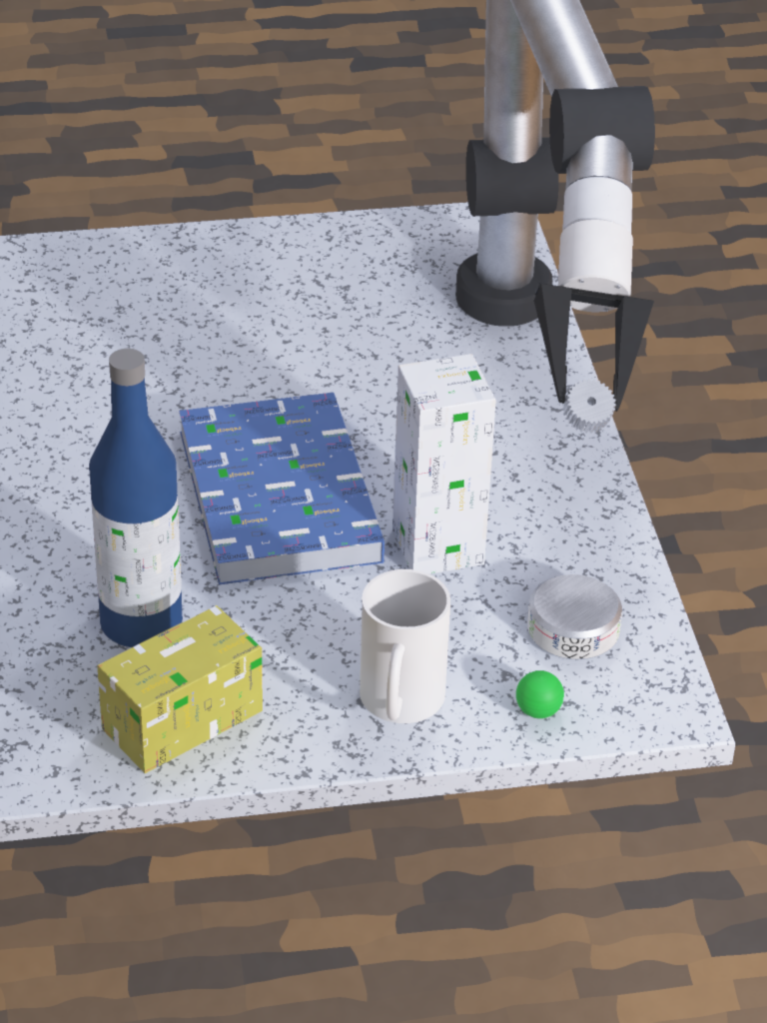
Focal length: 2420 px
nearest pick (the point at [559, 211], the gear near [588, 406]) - The gear near [588, 406]
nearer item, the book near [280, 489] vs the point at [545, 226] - The book near [280, 489]
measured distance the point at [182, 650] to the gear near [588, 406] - 0.42 m
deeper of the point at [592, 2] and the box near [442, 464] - The point at [592, 2]
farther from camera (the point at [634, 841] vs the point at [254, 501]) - The point at [634, 841]
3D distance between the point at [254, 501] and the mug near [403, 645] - 0.31 m
